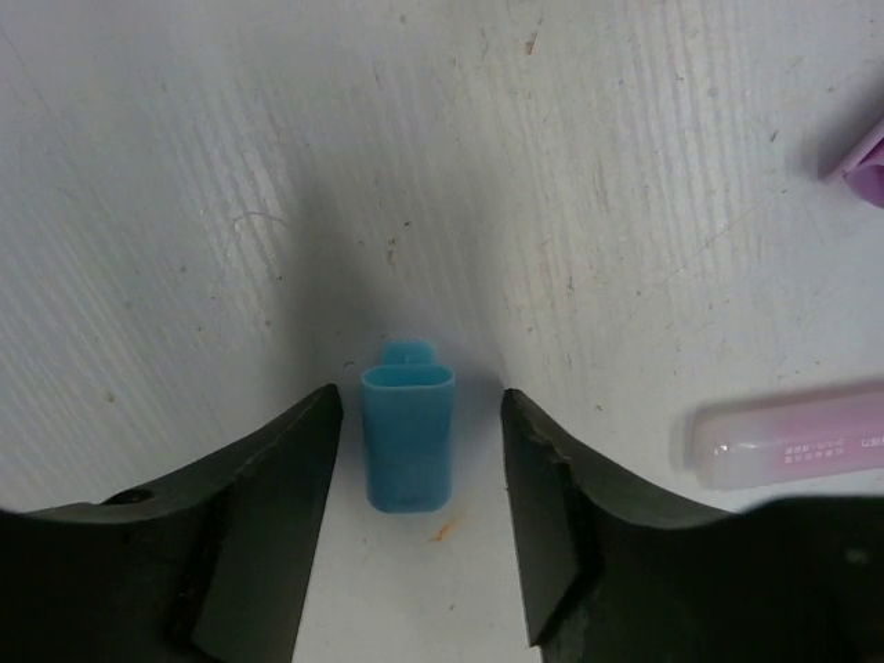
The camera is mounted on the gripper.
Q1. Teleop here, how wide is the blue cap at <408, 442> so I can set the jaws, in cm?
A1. Roughly 2.2 centimeters.

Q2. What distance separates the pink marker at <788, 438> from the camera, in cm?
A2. Roughly 15.0 centimeters.

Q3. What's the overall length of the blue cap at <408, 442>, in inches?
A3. Roughly 1.8 inches.

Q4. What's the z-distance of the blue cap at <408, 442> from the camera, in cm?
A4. Roughly 13.7 centimeters.

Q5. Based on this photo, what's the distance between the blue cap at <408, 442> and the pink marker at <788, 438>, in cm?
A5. Roughly 10.6 centimeters.

